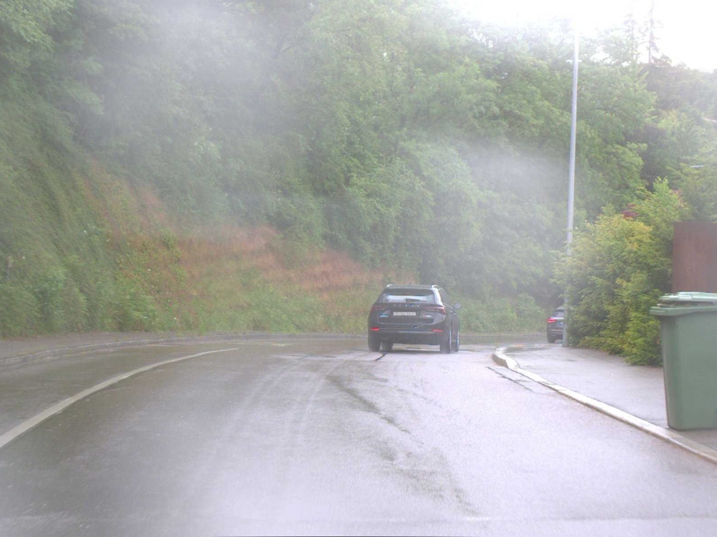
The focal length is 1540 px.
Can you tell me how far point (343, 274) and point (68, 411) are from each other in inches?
1767

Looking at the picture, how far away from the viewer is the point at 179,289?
133ft

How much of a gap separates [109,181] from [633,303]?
1756 cm

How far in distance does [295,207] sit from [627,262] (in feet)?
96.7

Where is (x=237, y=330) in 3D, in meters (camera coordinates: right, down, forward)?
(-3.10, 1.57, 39.43)

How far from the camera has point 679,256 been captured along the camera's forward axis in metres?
22.4

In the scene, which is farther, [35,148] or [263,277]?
[263,277]

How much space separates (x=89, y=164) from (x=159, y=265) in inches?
139

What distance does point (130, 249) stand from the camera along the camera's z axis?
38137 mm

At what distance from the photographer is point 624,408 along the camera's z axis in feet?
48.0

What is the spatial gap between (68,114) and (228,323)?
953 centimetres

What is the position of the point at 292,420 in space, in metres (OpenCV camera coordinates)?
(-0.57, 1.31, 13.31)

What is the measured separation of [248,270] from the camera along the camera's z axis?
48.2m

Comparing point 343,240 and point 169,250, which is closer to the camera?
point 169,250

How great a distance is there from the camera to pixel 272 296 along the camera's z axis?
162 ft

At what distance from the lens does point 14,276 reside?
90.2ft

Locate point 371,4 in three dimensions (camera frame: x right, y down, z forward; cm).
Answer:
(49, -973, 5687)

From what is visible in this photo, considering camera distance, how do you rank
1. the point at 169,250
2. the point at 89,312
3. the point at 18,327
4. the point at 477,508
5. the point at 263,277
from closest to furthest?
1. the point at 477,508
2. the point at 18,327
3. the point at 89,312
4. the point at 169,250
5. the point at 263,277

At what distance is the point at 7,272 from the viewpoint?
27.3 meters

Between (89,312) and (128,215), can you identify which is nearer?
(89,312)

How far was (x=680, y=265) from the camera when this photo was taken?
72.1 feet

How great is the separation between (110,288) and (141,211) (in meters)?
7.47

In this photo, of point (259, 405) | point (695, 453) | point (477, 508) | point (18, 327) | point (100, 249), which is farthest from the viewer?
point (100, 249)
